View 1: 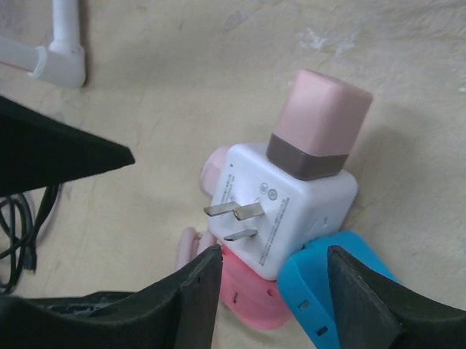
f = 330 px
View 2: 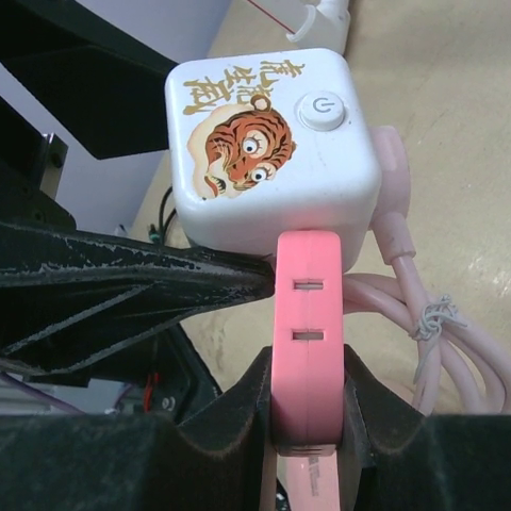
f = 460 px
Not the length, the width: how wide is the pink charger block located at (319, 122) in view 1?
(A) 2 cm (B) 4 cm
(B)
